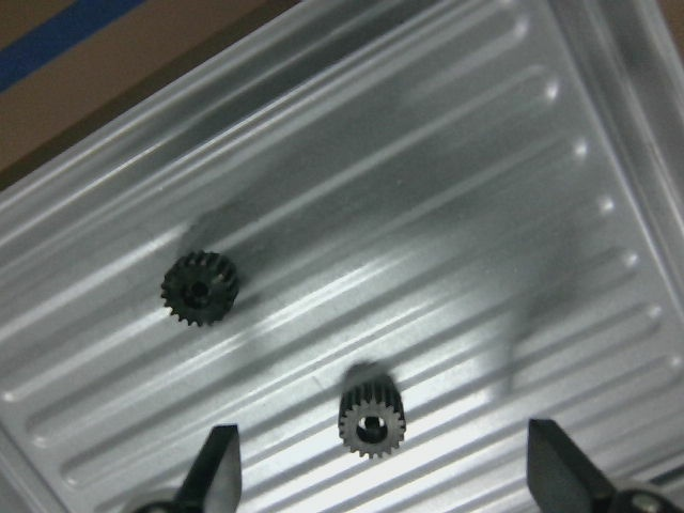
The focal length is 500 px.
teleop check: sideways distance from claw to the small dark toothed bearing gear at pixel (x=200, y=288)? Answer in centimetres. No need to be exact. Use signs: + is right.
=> -6
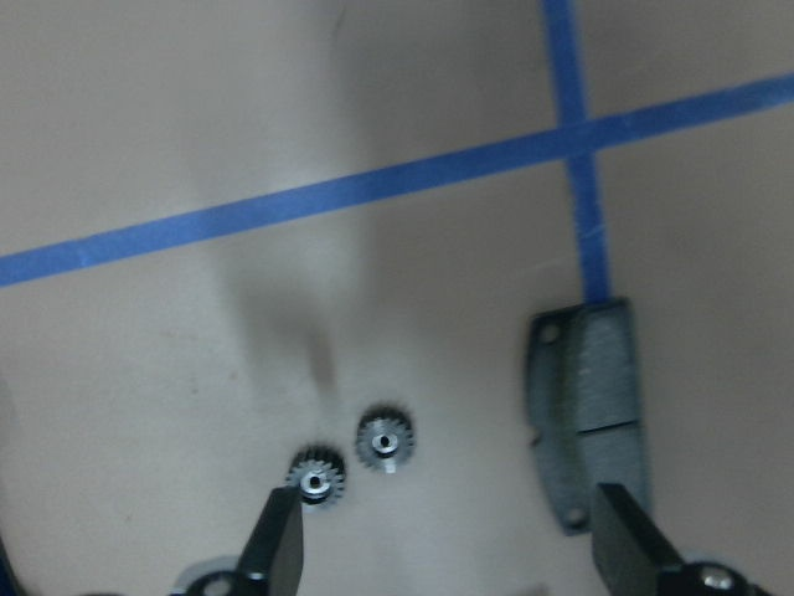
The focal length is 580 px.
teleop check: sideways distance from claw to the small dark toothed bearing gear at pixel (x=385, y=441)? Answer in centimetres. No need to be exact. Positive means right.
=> -2
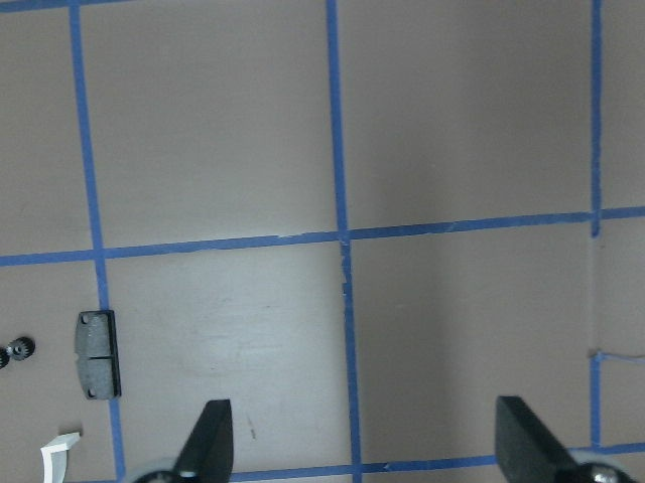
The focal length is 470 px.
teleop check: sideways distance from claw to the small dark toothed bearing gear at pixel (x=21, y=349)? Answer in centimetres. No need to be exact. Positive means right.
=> -31
